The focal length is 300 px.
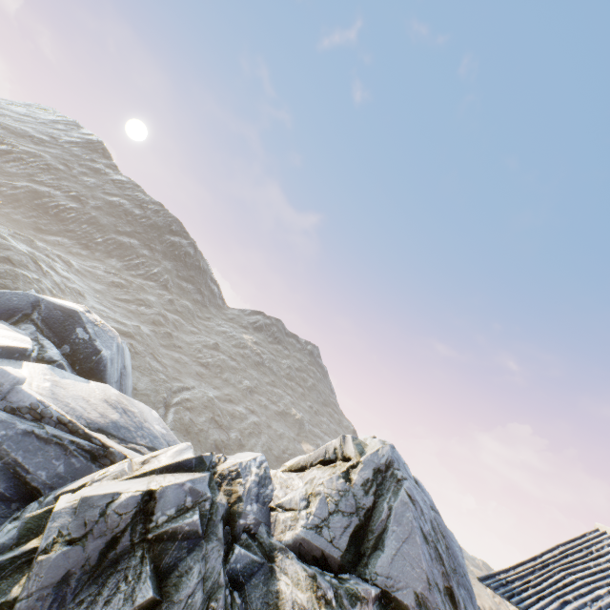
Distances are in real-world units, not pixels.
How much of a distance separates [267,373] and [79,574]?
75250 mm

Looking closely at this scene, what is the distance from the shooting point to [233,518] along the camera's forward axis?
6.87 metres

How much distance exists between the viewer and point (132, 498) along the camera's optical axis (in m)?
6.32

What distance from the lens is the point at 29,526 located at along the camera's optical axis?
6.45 m

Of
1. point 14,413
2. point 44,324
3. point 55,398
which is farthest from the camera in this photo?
point 44,324

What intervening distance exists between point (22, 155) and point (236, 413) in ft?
253

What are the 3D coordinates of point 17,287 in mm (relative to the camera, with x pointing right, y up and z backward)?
(-26028, 1597, -27625)

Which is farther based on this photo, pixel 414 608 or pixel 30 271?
pixel 30 271

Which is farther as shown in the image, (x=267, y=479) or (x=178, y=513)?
(x=267, y=479)

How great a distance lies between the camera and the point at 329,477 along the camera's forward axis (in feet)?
24.3

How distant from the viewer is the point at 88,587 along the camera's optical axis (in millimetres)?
5406

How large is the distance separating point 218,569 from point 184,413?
32.5 metres

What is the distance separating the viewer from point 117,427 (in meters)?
13.5

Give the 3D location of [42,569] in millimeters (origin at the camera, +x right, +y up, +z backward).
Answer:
(-4607, -4641, -5352)

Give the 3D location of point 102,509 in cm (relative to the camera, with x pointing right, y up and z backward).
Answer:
(-406, -410, -612)

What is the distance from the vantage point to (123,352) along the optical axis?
22.5 metres

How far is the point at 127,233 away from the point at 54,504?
86801 mm

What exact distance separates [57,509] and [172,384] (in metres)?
36.7

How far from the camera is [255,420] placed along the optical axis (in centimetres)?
4931

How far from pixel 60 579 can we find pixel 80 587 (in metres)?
0.36

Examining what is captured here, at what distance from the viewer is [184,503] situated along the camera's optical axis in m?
6.61

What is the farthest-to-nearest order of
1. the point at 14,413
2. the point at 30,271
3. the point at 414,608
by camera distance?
the point at 30,271, the point at 14,413, the point at 414,608

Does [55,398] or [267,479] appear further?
[55,398]
